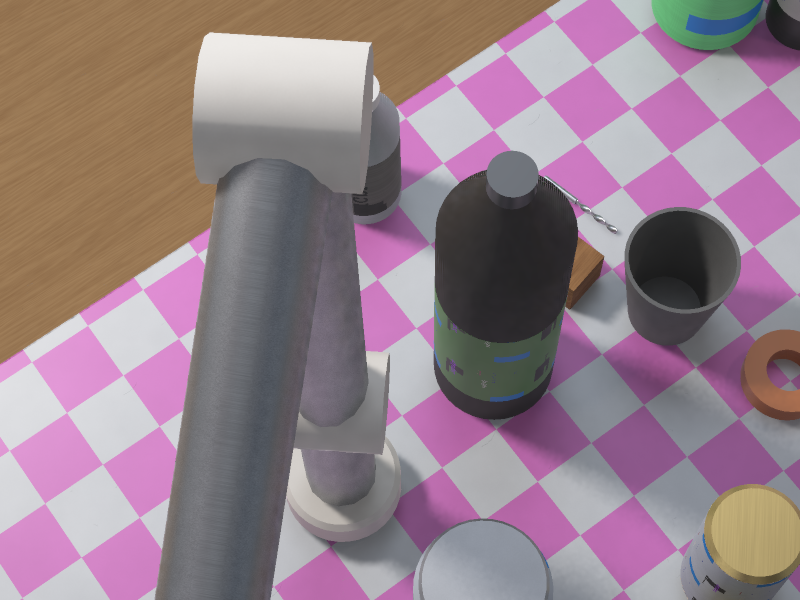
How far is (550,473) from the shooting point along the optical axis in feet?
4.17

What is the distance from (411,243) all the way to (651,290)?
0.603ft

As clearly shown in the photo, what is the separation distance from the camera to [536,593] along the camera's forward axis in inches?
43.05

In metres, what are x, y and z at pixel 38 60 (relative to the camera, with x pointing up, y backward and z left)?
(0.309, -2.278, 0.466)

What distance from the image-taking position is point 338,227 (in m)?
0.82

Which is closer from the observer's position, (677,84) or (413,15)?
(677,84)

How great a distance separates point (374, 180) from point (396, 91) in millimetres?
989

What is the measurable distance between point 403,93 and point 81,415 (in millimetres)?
1050

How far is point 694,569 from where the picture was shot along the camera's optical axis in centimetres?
118.0

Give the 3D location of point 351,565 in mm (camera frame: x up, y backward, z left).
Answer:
(-187, -1246, 34)

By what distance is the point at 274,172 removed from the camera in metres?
0.72

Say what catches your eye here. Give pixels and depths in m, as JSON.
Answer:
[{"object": "can", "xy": [743, 546], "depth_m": 1.123}]

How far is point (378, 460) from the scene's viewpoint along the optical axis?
4.064 ft

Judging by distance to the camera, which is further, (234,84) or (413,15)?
(413,15)

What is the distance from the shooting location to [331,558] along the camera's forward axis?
1248 millimetres

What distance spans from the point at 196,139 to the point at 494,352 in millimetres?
474

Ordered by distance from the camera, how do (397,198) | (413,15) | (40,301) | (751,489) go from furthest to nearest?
(413,15)
(40,301)
(397,198)
(751,489)

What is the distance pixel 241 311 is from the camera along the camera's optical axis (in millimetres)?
723
